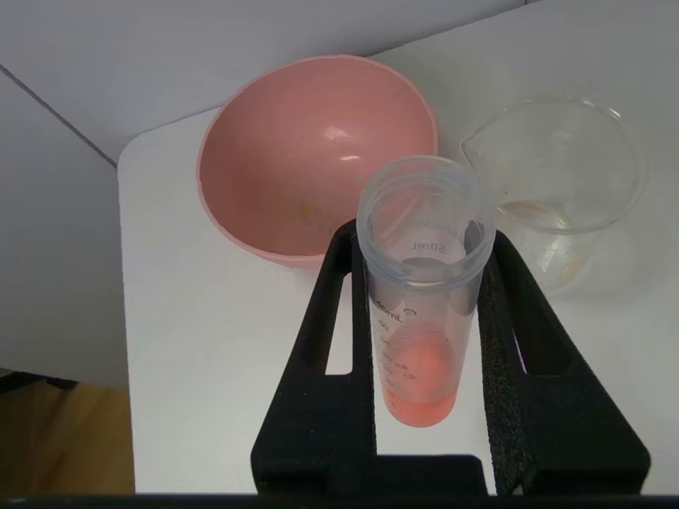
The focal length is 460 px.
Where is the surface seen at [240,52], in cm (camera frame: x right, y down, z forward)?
(-7.7, -15.9, 36.6)

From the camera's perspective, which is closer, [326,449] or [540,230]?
[326,449]

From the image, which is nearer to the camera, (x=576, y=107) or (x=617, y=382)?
(x=576, y=107)

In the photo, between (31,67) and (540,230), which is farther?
(31,67)

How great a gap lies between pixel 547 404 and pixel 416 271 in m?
0.040

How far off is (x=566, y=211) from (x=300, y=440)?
0.963 ft

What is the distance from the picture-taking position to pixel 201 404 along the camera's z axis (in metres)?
0.319

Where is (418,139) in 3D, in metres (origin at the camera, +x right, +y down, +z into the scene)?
(0.051, -0.073, 0.287)

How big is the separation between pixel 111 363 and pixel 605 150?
904mm

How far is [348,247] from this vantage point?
120 millimetres

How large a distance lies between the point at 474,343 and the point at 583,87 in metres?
0.224

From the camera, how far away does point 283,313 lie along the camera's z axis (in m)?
0.331

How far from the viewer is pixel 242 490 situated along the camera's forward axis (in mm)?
291

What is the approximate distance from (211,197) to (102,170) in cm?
20.9

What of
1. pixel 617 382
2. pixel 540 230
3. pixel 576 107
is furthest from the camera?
pixel 540 230

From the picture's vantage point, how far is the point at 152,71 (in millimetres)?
361

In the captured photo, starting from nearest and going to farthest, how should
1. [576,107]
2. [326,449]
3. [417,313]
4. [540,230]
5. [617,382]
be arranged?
[326,449]
[417,313]
[576,107]
[617,382]
[540,230]

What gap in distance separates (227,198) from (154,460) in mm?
179

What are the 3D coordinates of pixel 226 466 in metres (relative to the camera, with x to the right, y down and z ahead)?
(-0.071, 0.136, 0.299)

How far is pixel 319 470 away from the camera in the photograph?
6.6 centimetres

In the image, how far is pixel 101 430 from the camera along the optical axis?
114.4cm

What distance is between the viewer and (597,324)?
10.90 inches

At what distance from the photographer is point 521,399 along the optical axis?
2.78 inches
